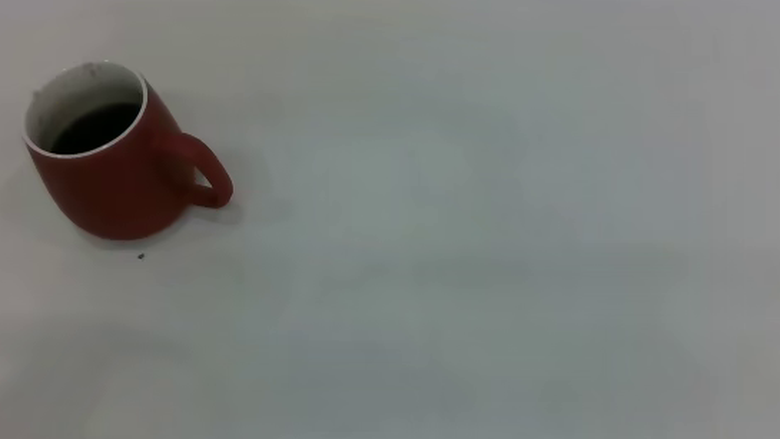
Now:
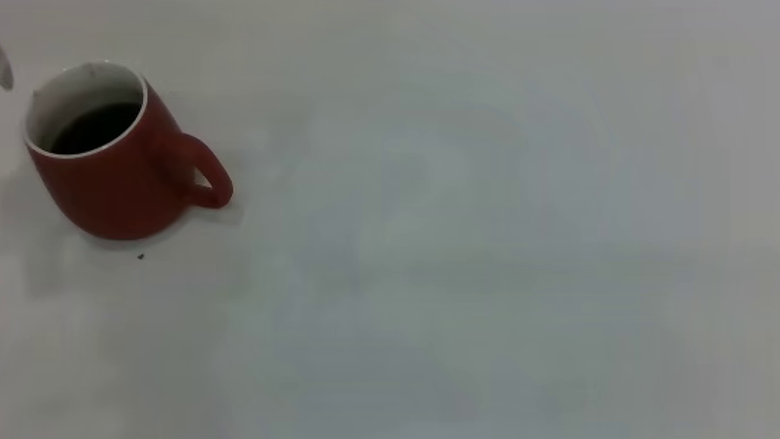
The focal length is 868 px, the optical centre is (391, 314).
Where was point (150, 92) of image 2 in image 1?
[151, 92]
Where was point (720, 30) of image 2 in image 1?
[720, 29]
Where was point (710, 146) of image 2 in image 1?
[710, 145]
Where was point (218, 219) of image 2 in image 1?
[218, 218]
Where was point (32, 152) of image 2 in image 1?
[31, 152]
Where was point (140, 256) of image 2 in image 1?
[141, 256]
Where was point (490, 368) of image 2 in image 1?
[489, 368]
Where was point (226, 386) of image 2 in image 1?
[226, 386]
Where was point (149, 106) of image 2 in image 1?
[149, 106]
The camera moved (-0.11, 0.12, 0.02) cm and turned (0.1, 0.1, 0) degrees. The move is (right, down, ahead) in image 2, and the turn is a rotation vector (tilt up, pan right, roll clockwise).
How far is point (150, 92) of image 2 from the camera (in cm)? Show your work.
Match in image 1: (151, 92)
Lens distortion: small
Without the rotation = (151, 92) rotated by (-0.1, -0.1, 0) degrees = (149, 94)
Disparity in y = 94 - 92 = 2 px, too small to triangulate
Estimated depth ≈ 54.3 cm
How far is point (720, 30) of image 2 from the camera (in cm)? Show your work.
Match in image 1: (720, 29)
Lens distortion: small
Without the rotation = (720, 29) rotated by (-0.1, -0.1, 0) degrees = (718, 31)
Disparity in x = 718 - 720 = -2 px, too small to triangulate
Estimated depth ≈ 64.7 cm
